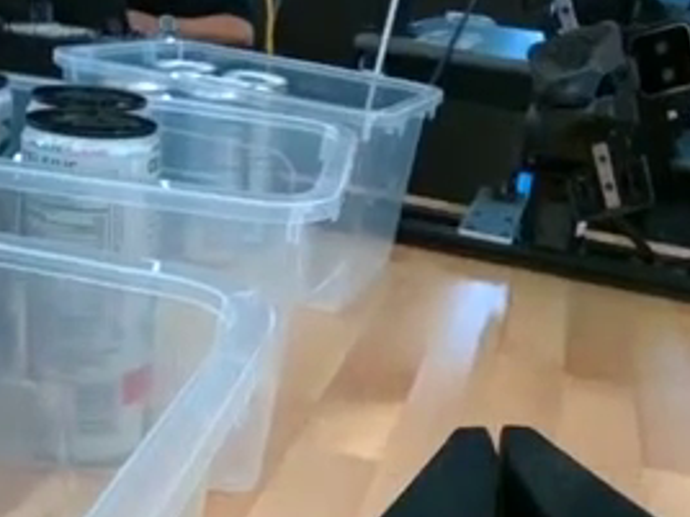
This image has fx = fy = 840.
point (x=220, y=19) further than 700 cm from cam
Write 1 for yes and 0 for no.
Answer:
0
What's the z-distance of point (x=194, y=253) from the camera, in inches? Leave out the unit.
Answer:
13.5
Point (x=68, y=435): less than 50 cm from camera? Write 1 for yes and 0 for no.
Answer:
1
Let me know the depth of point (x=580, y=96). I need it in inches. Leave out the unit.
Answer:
20.3
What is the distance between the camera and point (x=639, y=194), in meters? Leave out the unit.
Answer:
0.583
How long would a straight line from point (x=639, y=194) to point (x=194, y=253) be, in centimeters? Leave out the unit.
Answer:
36.3
